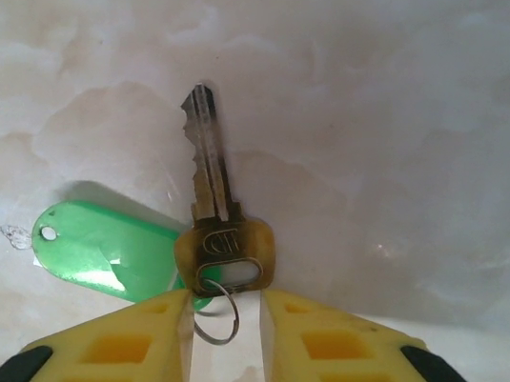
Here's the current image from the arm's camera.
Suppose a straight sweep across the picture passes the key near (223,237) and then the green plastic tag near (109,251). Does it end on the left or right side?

left

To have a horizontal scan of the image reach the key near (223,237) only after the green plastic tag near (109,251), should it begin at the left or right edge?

left

